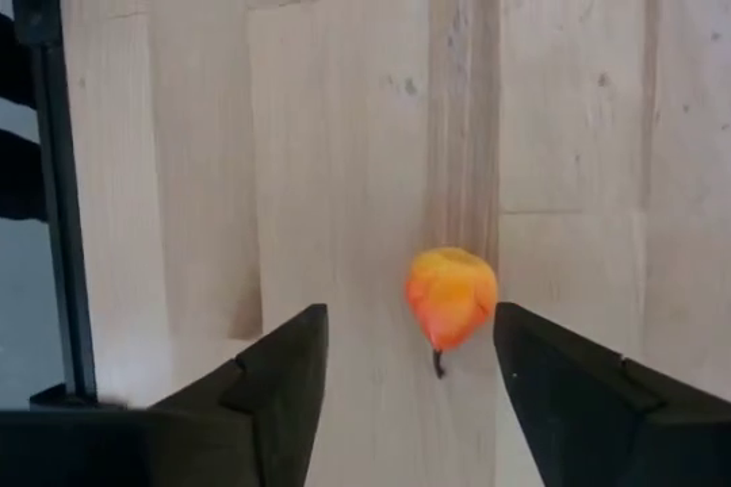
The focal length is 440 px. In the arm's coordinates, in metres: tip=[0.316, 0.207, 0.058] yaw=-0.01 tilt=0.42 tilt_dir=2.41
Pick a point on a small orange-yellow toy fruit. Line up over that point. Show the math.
Small orange-yellow toy fruit: at (448, 298)
Spot straight below the gripper: (433, 293)
Gap right in the picture ≈ 0.005 m
Gap up in the picture ≈ -0.001 m
Picture right, in the arm's axes = (cos(yaw), sin(yaw)) = (cos(-0.01), sin(-0.01)) = (1.000, -0.010)
Picture up, in the arm's axes = (-sin(yaw), cos(yaw)) = (0.010, 1.000)
Move = gap right × picture right + gap up × picture up = 0.005 × (1.000, -0.010) + (-0.001) × (0.010, 1.000) = (0.005, -0.001) m
Goal = tip + move = (0.316, 0.207) + (0.005, -0.001) = (0.321, 0.206) m
Length of the move = √(0.005² + (-0.001)²) = 0.005 m
Lined up to begin with (within 0.02 m)? 0.005 < 0.02, so yes
